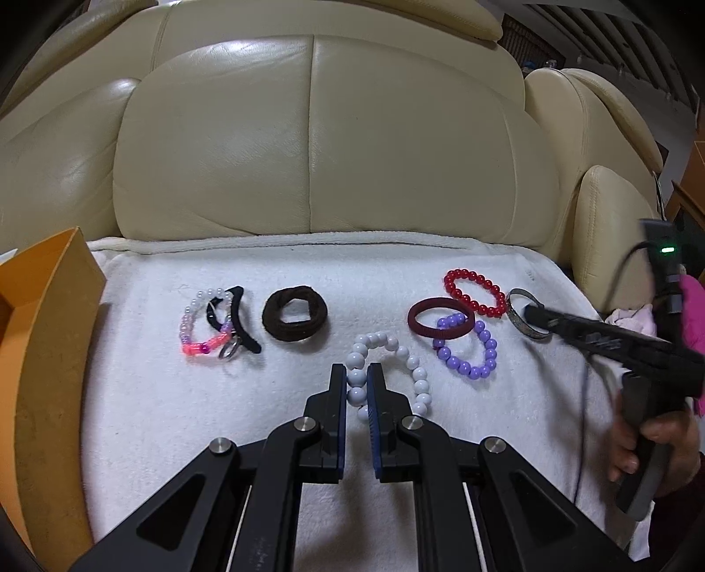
> How far is the spot at column 437, row 218 from the white towel seen at column 176, row 409? A rough figure will do.
30 centimetres
> What distance separates the white towel seen at column 176, row 409 from the camera? A rough figure will do.
13 centimetres
> Checking: how far is the spot at column 408, row 456 from my camera right now? A rough figure will do.
7 centimetres
